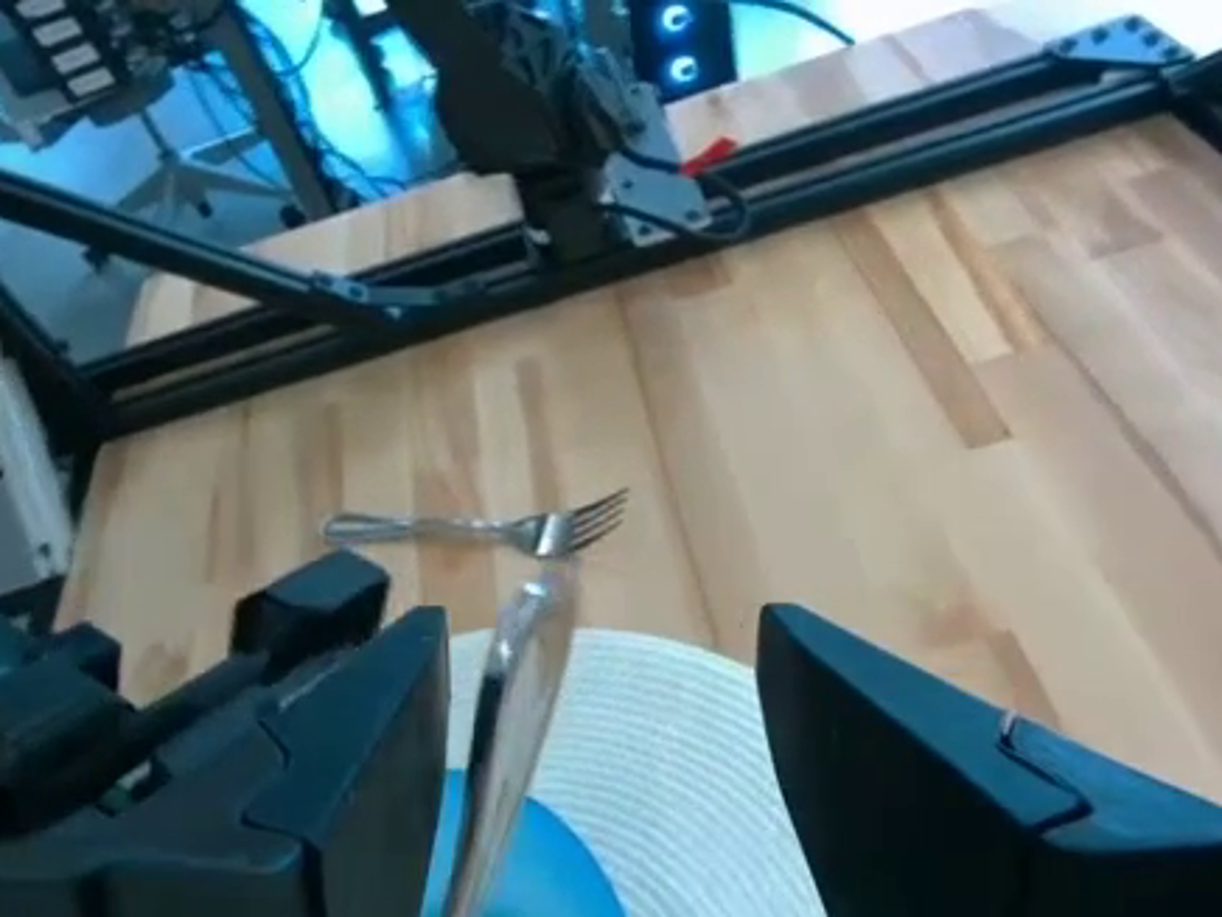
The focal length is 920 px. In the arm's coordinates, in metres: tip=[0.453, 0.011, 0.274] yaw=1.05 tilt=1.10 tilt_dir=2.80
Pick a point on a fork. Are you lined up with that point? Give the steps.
Fork: at (550, 534)
Going straight down, the gripper lands: below the image
Error right in the image ~ -0.093 m
Error up in the image ~ 0.239 m
Image right, in the arm's axes = (cos(yaw), sin(yaw)) = (cos(1.05), sin(1.05)) = (0.498, 0.867)
Image up, in the arm's axes = (-sin(yaw), cos(yaw)) = (-0.867, 0.498)
Move = error right * image right + error up * image up = -0.093 * (0.498, 0.867) + 0.239 * (-0.867, 0.498) = (-0.254, 0.038) m
New position = tip + move = (0.453, 0.011) + (-0.254, 0.038) = (0.199, 0.049) m
Distance to move = sqrt((-0.254)**2 + 0.038**2) = 0.257 m
Lined up (within 0.02 m)? 0.257 >= 0.02, so no
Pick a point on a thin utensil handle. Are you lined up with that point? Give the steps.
Thin utensil handle: at (351, 528)
Going straight down, the gripper lands: below the image
Error right in the image ~ -0.209 m
Error up in the image ~ 0.268 m
Image right, in the arm's axes = (cos(yaw), sin(yaw)) = (cos(1.05), sin(1.05)) = (0.498, 0.867)
Image up, in the arm's axes = (-sin(yaw), cos(yaw)) = (-0.867, 0.498)
Move = error right * image right + error up * image up = -0.209 * (0.498, 0.867) + 0.268 * (-0.867, 0.498) = (-0.336, -0.048) m
New position = tip + move = (0.453, 0.011) + (-0.336, -0.048) = (0.117, -0.037) m
Distance to move = sqrt((-0.336)**2 + (-0.048)**2) = 0.339 m
Lined up (within 0.02 m)? 0.339 >= 0.02, so no
